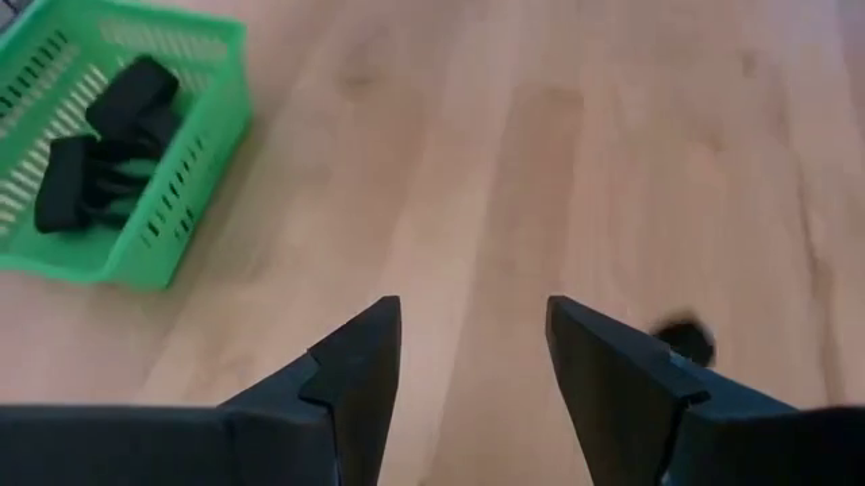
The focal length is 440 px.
end effector tip to the green basket at (x=73, y=41) distance: 11.4in.
